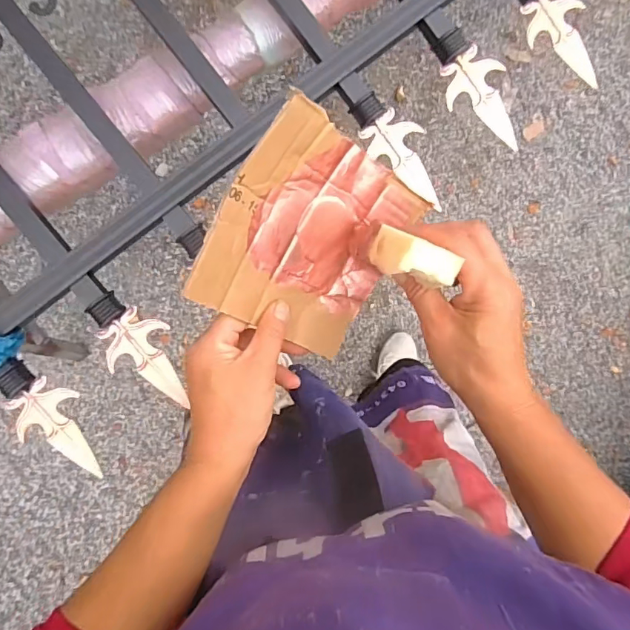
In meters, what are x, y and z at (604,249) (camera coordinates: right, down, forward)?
(0.740, -0.171, 1.274)

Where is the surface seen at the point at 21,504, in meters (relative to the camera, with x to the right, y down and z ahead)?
(-0.672, 0.429, 1.169)

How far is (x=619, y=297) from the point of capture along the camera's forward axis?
4.216 feet

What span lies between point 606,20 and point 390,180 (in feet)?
4.097

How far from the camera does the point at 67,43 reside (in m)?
1.156

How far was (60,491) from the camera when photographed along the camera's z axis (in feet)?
3.871

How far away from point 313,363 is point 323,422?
0.709 metres

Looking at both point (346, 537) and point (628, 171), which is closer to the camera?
point (346, 537)

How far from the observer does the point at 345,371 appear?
121.5cm

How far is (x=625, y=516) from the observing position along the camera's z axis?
31.7 cm

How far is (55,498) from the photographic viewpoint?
1178mm

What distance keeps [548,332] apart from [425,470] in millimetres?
916

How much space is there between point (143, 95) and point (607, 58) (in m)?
1.199

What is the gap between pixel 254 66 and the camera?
633mm

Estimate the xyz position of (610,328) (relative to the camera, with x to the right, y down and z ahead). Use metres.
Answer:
(0.755, 0.031, 1.289)

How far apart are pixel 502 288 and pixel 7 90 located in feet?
4.270

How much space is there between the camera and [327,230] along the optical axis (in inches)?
15.07

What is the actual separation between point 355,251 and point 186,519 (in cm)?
22.5

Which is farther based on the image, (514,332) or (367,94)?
(367,94)

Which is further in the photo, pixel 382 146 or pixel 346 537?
pixel 382 146

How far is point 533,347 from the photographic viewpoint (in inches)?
50.58

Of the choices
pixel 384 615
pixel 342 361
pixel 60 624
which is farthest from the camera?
pixel 342 361

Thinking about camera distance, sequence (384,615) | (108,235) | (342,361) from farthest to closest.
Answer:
(342,361)
(108,235)
(384,615)
